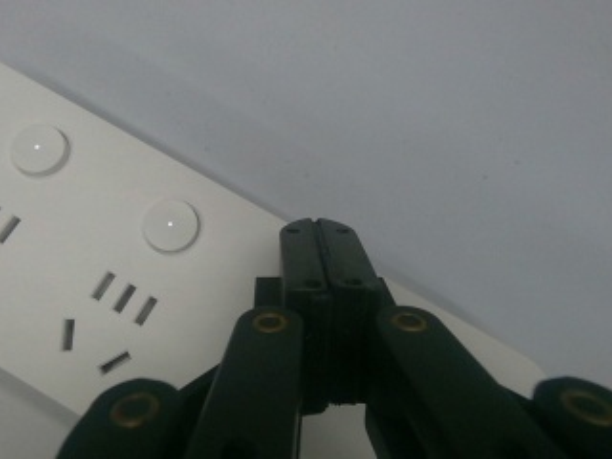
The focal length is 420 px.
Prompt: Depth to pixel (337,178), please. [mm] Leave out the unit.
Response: 150

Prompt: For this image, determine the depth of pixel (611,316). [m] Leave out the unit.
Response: 0.159

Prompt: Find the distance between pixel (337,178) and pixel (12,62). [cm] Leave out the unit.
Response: 12.3

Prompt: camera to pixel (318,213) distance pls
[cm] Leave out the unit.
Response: 14.6

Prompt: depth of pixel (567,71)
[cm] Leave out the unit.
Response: 17.9

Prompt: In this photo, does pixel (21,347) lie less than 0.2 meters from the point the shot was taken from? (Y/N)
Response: Y

